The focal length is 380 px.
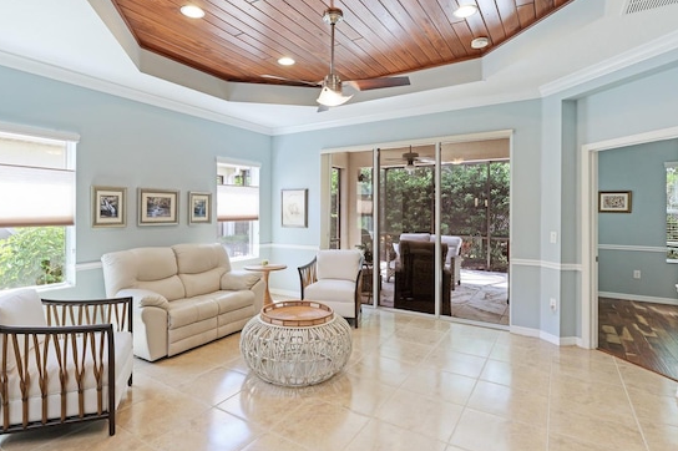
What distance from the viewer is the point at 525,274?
15.0 feet

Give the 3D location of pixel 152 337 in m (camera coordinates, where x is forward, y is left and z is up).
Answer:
(3.44, 1.73, -1.03)

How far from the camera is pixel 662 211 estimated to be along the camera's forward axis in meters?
5.96

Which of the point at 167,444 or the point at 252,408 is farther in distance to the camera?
the point at 252,408

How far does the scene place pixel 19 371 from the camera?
7.09 ft

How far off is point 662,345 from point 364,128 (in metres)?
4.31

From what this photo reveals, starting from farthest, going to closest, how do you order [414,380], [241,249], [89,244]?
[241,249] > [89,244] > [414,380]

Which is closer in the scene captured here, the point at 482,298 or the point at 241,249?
the point at 482,298

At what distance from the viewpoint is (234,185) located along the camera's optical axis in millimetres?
5786

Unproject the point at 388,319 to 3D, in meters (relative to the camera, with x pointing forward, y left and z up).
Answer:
(5.05, -0.64, -1.23)

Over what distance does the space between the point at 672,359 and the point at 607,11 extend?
10.8 ft

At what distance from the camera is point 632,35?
3.00m

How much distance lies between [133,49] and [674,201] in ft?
24.5

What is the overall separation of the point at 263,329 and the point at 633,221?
20.2 feet

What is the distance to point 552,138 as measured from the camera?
4246 millimetres

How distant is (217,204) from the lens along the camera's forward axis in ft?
17.9

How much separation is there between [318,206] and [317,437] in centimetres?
394

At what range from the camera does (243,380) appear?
3185mm

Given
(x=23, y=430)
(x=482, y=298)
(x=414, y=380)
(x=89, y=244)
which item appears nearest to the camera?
(x=23, y=430)

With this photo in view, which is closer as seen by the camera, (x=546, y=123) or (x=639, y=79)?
(x=639, y=79)

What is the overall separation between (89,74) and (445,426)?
447 cm

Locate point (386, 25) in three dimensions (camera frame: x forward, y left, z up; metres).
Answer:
(3.16, -0.40, 1.71)

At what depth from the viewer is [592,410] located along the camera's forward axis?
2.87 meters
